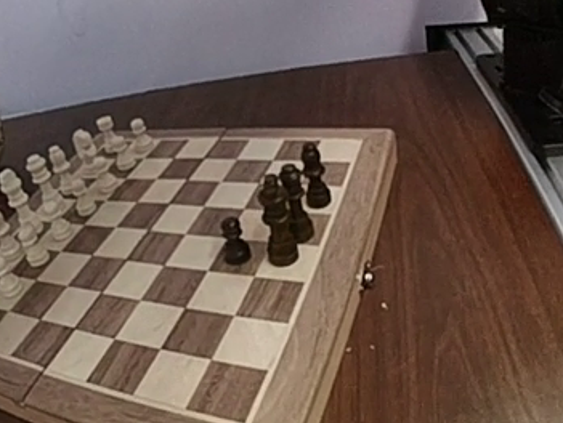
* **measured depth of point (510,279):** 299 millimeters.
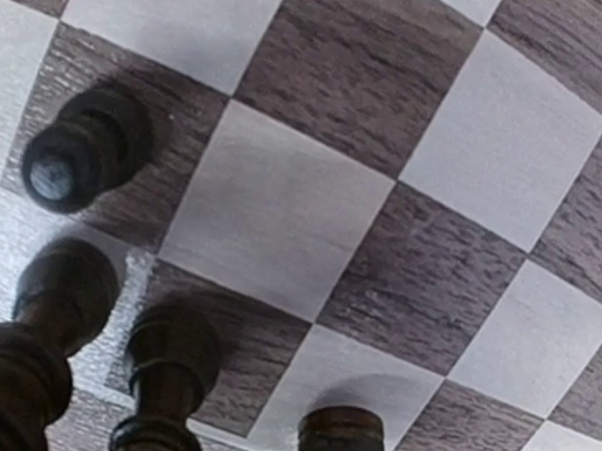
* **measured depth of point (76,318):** 79 millimeters.
